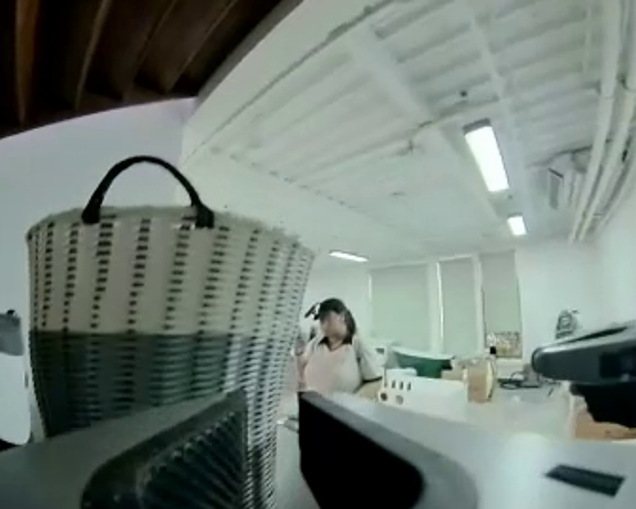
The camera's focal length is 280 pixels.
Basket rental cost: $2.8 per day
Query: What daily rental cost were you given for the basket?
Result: The basket costs $2.8 per day to rent.
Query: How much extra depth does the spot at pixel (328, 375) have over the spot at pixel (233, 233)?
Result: 1297 millimeters
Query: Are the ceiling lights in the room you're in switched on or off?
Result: The ceiling lights are switched on.
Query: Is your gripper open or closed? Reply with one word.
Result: Open
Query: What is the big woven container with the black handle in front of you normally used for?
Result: Holding and carrying things
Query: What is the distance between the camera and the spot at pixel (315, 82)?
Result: 1733 millimeters
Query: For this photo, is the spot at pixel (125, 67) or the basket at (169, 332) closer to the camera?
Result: the basket at (169, 332)
